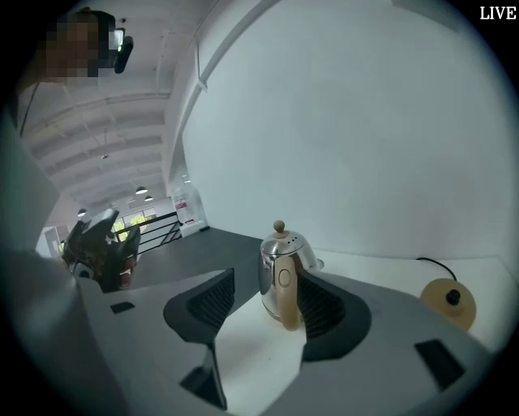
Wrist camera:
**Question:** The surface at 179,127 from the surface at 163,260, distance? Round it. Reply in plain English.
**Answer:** ~165 centimetres

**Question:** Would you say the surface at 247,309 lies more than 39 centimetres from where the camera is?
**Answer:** no

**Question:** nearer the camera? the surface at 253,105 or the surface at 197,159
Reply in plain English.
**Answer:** The surface at 253,105 is in front.

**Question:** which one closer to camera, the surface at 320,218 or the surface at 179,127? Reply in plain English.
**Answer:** The nearer one is the surface at 320,218.

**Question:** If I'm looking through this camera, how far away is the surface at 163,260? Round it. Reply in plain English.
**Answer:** It's roughly 69 centimetres from the lens.

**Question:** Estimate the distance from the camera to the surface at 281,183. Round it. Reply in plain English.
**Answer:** Looks like 51 centimetres.

